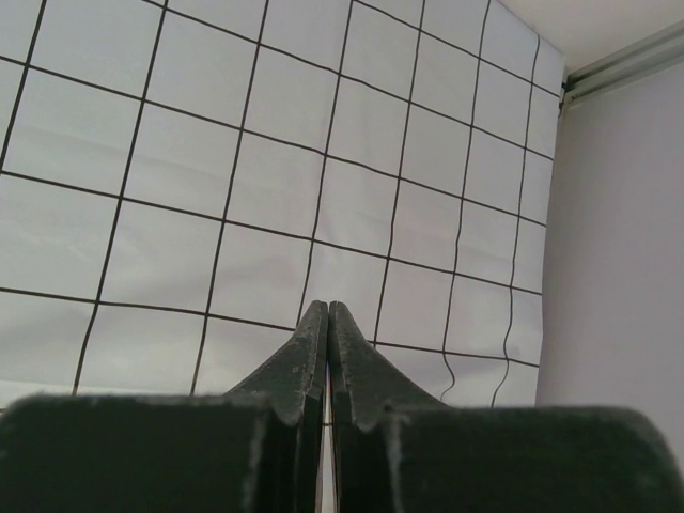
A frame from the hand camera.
* **more remote of the point at <107, 234> and the point at <373, 53>:** The point at <373, 53>.
* **range offset the point at <518, 390> behind the point at <158, 245>:** 6 in.
* **depth reading for the point at <473, 160>:** 20 in.
* **the point at <678, 356> depth (from camera):** 17 in.
